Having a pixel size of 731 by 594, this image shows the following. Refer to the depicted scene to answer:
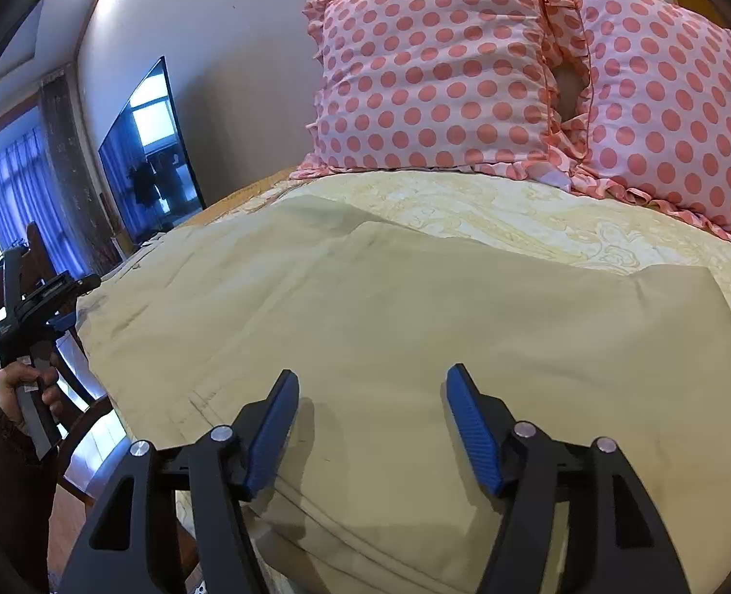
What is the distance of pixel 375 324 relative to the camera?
160 millimetres

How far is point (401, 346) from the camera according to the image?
143mm

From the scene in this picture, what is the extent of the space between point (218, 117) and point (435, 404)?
1032 millimetres

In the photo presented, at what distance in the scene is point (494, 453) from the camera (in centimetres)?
6.7

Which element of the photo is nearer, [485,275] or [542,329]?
[542,329]

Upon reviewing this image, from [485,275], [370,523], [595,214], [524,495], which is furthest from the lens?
[595,214]

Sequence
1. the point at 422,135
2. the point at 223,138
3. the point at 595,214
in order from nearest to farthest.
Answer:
1. the point at 595,214
2. the point at 422,135
3. the point at 223,138

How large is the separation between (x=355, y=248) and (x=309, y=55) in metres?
0.61

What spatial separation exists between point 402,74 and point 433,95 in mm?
64

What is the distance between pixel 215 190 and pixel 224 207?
60.7cm

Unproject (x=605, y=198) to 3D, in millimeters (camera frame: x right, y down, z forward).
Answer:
(280, -116, 251)

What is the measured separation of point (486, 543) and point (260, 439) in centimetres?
7.9

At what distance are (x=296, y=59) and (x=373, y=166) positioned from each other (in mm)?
400

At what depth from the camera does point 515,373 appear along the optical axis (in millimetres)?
116

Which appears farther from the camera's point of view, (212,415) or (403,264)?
(403,264)

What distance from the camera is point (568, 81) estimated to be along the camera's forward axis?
0.30 meters

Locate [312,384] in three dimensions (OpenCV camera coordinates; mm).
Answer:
(-25, 41, 134)

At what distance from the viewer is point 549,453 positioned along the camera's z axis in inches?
2.32

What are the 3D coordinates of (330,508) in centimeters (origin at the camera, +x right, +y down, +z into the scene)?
(-1.3, 7.3, 8.5)

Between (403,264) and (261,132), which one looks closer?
(403,264)

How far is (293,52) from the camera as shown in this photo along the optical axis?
521 millimetres

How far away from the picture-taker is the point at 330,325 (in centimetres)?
16.6

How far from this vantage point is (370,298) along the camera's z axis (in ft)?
0.58
